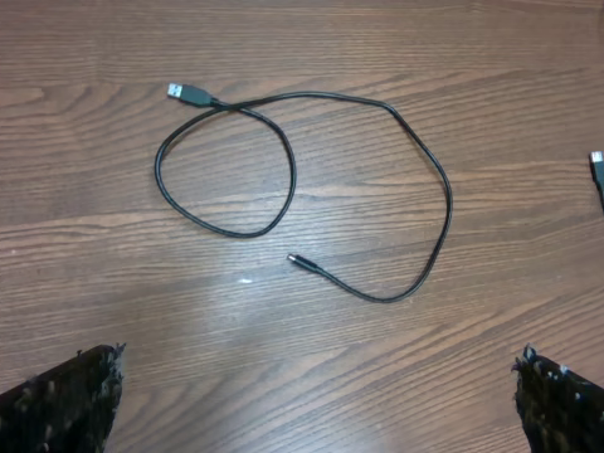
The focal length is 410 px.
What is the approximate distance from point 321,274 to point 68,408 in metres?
0.337

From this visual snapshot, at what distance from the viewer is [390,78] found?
1.509 ft

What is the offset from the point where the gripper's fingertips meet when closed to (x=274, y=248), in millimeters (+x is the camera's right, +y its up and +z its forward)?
(-30, 12, 309)

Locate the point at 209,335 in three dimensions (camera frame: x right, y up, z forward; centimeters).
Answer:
(-8.4, -10.0, 38.0)

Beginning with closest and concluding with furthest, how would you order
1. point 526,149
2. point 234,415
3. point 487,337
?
1. point 234,415
2. point 487,337
3. point 526,149

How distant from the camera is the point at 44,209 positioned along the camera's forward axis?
36.8 centimetres

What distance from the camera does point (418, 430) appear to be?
0.405 m

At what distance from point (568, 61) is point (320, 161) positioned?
0.379 metres

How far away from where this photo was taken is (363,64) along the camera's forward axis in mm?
456

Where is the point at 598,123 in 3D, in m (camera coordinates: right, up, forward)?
(0.391, 0.136, 0.515)

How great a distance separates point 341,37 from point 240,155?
18.2 centimetres

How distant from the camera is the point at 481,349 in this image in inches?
17.01

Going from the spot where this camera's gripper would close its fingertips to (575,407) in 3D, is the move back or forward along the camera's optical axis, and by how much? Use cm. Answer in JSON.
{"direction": "back", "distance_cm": 2.2}

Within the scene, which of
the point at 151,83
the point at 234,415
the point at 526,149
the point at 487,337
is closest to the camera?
the point at 234,415

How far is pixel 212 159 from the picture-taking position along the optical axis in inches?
15.93

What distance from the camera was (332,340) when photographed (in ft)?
1.318

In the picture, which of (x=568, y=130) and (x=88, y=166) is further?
(x=568, y=130)

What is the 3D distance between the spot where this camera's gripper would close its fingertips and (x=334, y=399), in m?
0.328

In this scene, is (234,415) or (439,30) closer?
(234,415)

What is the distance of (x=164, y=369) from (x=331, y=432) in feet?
0.548

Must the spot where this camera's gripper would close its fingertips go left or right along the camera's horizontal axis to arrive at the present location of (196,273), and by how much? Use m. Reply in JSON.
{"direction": "left", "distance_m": 0.101}

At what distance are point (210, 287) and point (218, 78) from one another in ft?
0.685

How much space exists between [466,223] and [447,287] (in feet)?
0.252

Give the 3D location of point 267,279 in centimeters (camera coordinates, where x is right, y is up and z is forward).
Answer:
(-3.3, -5.1, 39.8)

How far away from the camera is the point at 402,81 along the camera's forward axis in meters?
0.462

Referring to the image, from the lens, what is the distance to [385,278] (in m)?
0.422

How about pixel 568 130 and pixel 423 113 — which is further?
pixel 568 130
